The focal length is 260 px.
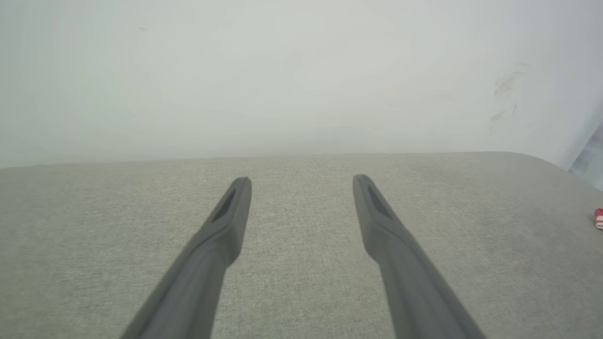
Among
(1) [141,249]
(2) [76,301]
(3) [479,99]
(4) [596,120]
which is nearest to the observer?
(2) [76,301]

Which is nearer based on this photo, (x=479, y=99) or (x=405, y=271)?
(x=405, y=271)

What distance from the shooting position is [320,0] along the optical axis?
0.465 m

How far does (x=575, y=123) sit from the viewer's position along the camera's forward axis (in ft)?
2.479

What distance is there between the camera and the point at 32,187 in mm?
315

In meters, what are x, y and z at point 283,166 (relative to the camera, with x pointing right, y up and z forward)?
(-0.028, 0.006, 0.395)

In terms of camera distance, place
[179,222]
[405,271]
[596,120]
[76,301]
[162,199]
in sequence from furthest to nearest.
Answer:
[596,120]
[162,199]
[179,222]
[76,301]
[405,271]

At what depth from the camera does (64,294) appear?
19.9 cm

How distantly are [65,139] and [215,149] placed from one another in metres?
0.284

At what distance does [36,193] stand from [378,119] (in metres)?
0.611

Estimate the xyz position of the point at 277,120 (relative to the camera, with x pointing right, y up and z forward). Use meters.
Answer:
(-0.052, 0.110, 0.572)

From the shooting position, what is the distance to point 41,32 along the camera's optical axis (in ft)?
1.360

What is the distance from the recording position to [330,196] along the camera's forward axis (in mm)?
328

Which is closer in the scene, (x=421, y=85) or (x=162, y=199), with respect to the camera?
(x=162, y=199)

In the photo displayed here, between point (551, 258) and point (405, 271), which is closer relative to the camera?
point (405, 271)

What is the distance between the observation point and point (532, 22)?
560mm

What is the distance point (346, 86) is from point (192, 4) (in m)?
0.327

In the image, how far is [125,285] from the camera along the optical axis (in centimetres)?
21.0

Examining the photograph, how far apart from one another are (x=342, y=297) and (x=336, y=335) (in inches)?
1.20

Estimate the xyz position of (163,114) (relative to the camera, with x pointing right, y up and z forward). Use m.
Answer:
(-0.273, 0.109, 0.522)

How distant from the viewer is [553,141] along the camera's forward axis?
2.568 ft

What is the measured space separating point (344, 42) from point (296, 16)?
0.352 feet

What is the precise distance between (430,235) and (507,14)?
1.975ft
